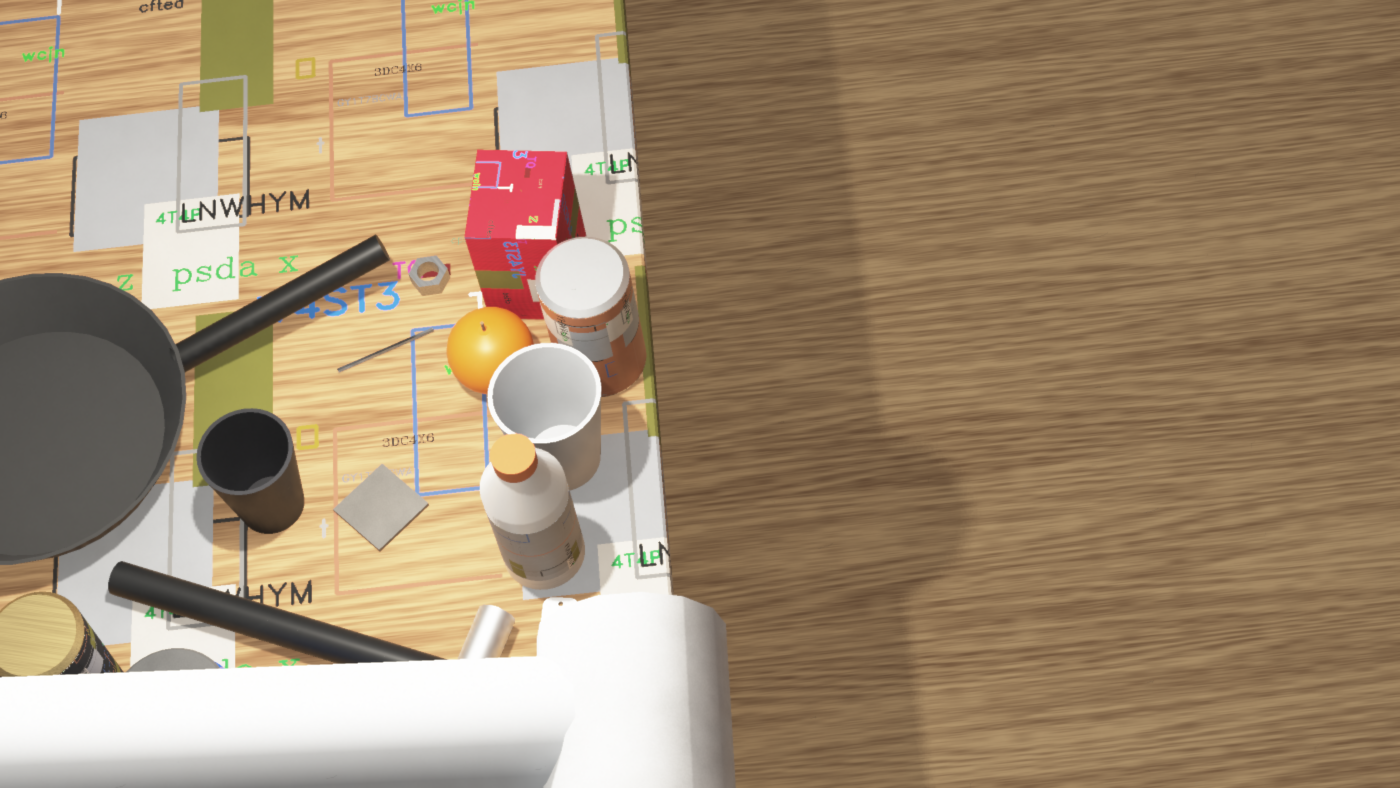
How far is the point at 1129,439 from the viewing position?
8.587 ft

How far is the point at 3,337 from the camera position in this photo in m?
1.934

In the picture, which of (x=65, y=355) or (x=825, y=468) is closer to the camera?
(x=65, y=355)

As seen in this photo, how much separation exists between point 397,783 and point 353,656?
44.1 centimetres

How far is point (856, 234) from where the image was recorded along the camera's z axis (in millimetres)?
2763

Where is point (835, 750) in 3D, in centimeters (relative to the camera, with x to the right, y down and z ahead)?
(13.1, 34.4, 248.3)

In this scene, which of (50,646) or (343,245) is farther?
(343,245)

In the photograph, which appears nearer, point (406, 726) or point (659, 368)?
point (406, 726)

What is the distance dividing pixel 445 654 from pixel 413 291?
299 mm

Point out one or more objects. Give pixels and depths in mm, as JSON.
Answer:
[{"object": "box", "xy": [519, 222], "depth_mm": 1817}, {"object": "cup", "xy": [251, 464], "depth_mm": 1845}]

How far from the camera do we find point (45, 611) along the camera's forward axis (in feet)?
5.553

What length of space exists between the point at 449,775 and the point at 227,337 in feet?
2.049

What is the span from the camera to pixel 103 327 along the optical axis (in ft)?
6.316

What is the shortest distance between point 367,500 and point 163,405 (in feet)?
0.586

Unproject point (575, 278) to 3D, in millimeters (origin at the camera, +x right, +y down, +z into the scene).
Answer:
(-86, -80, 1782)

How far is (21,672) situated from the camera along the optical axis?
5.488 ft

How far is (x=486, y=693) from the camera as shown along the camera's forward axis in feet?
4.403

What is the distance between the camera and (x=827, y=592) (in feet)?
8.412
